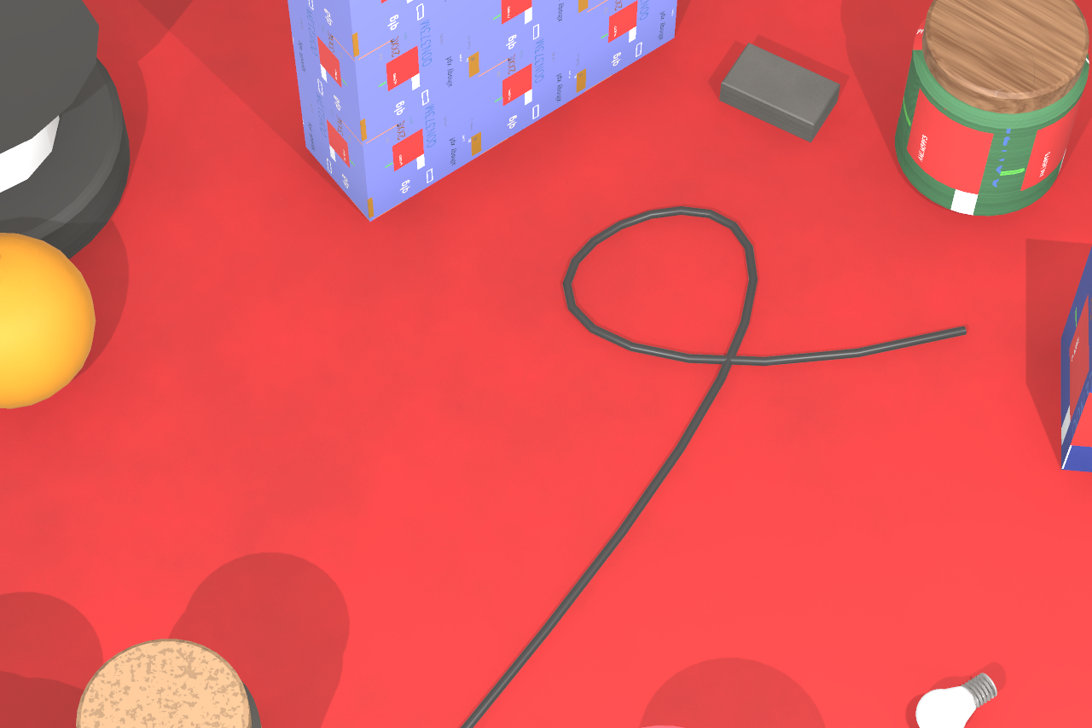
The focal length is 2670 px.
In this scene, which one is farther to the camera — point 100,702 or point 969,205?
point 969,205

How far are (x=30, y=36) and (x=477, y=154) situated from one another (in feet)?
0.797

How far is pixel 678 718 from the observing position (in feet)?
3.724

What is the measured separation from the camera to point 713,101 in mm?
1299

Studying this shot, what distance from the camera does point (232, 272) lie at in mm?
1248

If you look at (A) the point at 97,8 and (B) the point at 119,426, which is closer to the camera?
(B) the point at 119,426

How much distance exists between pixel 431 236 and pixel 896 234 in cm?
22.0

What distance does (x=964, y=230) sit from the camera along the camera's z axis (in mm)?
1262

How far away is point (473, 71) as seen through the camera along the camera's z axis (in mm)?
1221

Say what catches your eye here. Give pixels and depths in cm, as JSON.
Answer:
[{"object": "bulb", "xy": [955, 703], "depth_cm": 111.7}, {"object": "block", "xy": [779, 92], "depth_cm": 128.3}]

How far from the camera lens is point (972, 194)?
1245 millimetres

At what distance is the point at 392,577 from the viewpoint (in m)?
1.168

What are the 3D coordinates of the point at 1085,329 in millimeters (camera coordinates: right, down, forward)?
(235, -15, 1160)

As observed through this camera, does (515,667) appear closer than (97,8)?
Yes

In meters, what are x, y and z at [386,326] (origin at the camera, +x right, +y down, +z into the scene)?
(-0.074, -0.017, 1.233)

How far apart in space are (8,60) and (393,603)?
285 mm

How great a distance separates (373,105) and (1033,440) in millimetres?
333

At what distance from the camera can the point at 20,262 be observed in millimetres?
1166
